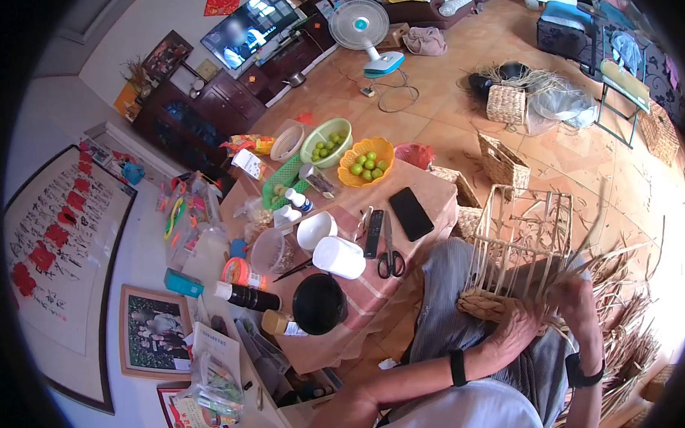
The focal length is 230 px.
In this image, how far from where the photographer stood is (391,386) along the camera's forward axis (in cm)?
29.3

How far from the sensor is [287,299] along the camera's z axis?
2.383 feet

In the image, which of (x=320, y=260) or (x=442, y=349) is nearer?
(x=442, y=349)

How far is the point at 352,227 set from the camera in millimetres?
726

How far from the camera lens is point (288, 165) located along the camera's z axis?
0.978 meters

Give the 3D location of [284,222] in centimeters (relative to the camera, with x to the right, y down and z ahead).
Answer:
(-22.2, 3.4, 87.2)

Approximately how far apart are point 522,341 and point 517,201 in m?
0.792

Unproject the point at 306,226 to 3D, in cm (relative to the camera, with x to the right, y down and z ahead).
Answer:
(-12.0, 4.0, 76.0)

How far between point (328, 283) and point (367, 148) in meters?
0.471

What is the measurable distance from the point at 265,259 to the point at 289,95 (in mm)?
2679

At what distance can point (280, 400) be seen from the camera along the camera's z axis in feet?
1.994

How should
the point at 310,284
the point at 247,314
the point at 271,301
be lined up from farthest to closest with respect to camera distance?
the point at 247,314 > the point at 271,301 > the point at 310,284

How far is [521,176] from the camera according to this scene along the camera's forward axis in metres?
0.701

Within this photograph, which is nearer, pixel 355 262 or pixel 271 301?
pixel 355 262

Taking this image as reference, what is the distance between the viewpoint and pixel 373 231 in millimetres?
650

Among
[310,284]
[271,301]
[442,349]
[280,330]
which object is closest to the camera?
[442,349]

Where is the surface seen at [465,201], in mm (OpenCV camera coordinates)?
(556, -58, 940)

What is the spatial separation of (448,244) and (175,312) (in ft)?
3.879

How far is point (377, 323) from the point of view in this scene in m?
0.675

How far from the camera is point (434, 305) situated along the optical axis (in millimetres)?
453

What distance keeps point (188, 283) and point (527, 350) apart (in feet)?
3.804

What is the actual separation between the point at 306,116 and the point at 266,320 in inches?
71.80

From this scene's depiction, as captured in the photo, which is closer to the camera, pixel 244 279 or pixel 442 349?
pixel 442 349
